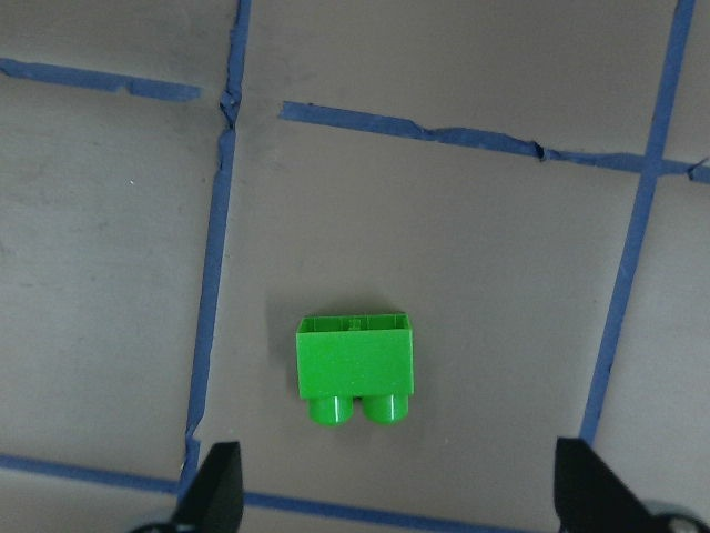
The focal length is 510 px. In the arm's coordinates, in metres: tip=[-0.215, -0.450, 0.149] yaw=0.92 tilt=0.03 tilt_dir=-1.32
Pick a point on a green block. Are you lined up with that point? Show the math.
Green block: at (356, 355)
Spot straight below the gripper: (385, 349)
Offset right in the picture ≈ -0.015 m
Offset up in the picture ≈ -0.003 m
Picture right, in the arm's axes = (cos(yaw), sin(yaw)) = (cos(0.92), sin(0.92)) = (0.606, 0.796)
Picture up, in the arm's axes = (-sin(yaw), cos(yaw)) = (-0.796, 0.606)
Move = offset right · picture right + offset up · picture up = -0.015 · (0.606, 0.796) + (-0.003) · (-0.796, 0.606) = (-0.007, -0.014) m
Goal = tip + move = (-0.215, -0.450) + (-0.007, -0.014) = (-0.222, -0.464) m
Distance to move = √((-0.007)² + (-0.014)²) = 0.016 m
Lined up (within 0.02 m)? 0.016 < 0.02, so yes
